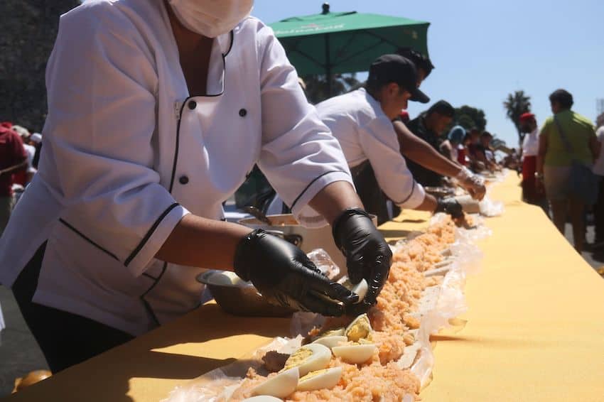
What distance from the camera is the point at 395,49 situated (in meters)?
6.79

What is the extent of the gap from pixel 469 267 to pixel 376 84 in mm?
1643

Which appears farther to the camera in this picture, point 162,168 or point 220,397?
point 162,168

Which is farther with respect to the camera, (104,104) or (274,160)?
(274,160)

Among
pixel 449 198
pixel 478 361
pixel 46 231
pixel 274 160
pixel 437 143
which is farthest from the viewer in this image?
pixel 437 143

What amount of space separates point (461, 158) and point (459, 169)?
7068 mm

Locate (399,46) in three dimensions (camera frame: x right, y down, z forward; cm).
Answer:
(125, -197, 667)

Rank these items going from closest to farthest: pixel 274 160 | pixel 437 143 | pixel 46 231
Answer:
pixel 46 231 < pixel 274 160 < pixel 437 143

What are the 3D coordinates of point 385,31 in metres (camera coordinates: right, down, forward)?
(1.03, -2.09, 6.43)

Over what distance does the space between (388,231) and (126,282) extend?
2167 mm

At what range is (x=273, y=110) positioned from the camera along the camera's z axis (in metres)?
1.71

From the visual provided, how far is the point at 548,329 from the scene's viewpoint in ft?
4.63

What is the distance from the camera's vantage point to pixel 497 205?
4230 mm

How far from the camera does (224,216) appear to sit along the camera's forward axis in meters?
1.70

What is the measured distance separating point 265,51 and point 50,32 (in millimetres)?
24994

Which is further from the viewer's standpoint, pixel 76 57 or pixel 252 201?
pixel 252 201

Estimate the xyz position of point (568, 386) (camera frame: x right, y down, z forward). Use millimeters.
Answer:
(538, 375, 1053)

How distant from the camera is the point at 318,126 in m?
1.74

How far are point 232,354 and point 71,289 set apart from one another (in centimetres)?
49

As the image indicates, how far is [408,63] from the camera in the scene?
11.1 ft

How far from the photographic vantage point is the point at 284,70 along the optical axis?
5.67 ft

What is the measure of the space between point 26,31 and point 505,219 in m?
24.1

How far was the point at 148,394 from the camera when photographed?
1.04 metres
